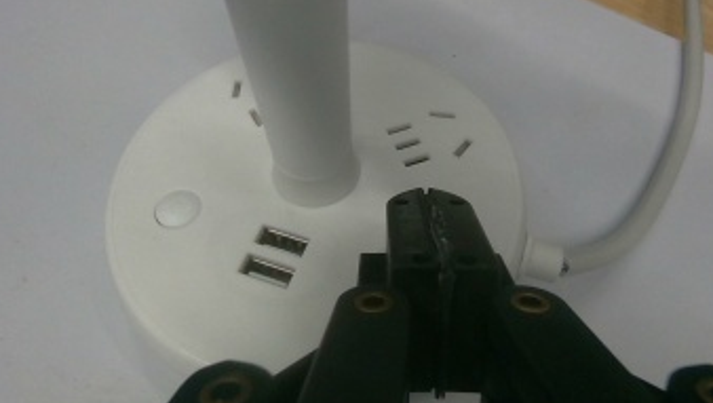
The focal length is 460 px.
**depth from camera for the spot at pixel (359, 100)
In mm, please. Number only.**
144

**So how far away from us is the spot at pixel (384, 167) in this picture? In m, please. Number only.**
0.129

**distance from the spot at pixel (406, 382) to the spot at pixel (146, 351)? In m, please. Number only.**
0.104

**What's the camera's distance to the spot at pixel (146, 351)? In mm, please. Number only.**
134

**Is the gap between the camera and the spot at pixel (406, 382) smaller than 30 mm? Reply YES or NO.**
NO

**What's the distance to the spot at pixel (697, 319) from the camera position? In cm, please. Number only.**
13.3

